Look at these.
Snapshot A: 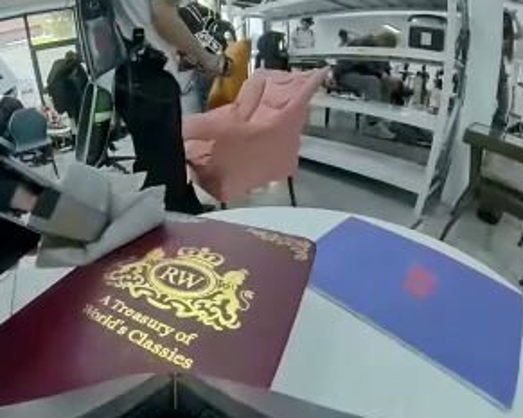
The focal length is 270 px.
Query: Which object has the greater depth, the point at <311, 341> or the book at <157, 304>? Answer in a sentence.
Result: For the point at <311, 341> versus the book at <157, 304>, the deeper object is the point at <311, 341>.
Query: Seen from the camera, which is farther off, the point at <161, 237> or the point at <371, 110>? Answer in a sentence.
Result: In this photo, of the point at <161, 237> and the point at <371, 110>, the more distant one is the point at <371, 110>.
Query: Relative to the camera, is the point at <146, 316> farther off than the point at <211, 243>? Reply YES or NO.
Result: NO
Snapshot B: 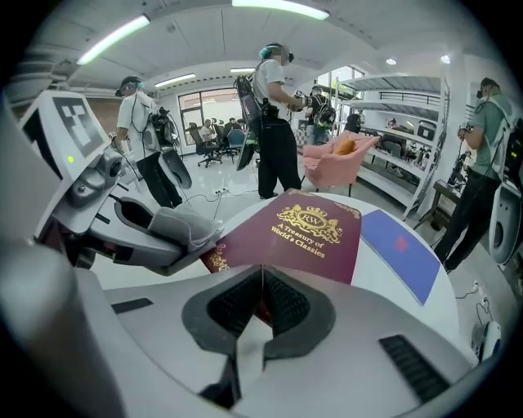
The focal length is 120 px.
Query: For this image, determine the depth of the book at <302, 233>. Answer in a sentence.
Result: The camera is separated from the book at <302, 233> by 16.2 cm.
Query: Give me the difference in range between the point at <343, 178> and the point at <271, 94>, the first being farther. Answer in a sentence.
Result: The point at <343, 178> is more remote from the camera than the point at <271, 94> by 35.5 cm.
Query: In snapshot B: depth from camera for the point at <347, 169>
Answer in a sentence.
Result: The point at <347, 169> lies at roughly 111.2 cm from the camera.
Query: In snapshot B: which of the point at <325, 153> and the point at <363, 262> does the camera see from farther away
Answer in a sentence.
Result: Comparing the point at <325, 153> with the point at <363, 262>, the object at greater depth is the point at <325, 153>.
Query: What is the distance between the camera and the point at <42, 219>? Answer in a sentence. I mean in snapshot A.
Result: From the look of it, the point at <42, 219> is 13.0 cm from the camera.
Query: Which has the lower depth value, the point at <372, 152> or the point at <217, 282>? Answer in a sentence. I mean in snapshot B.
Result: Checking the point at <372, 152> against the point at <217, 282>, the one with less depth is the point at <217, 282>.
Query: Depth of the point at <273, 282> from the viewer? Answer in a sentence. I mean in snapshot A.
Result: The point at <273, 282> sits 17.0 cm from the camera.
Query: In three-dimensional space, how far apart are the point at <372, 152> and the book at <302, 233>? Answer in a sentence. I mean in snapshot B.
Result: The book at <302, 233> lies at a distance from the point at <372, 152> of about 237.1 cm.
